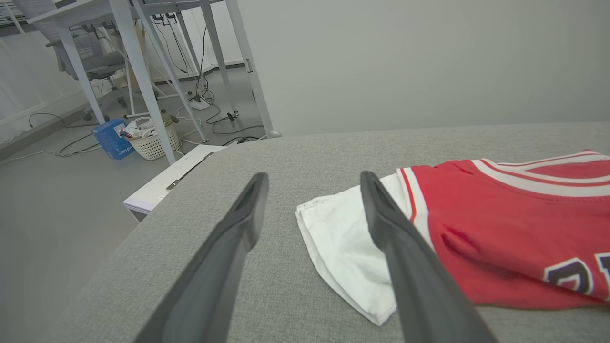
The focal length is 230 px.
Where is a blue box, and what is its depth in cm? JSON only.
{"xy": [117, 146], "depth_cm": 128.6}
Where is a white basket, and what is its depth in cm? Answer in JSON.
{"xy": [147, 146], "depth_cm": 117.5}
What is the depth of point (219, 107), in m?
1.750
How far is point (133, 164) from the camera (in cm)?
125.1
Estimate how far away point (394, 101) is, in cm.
55.6
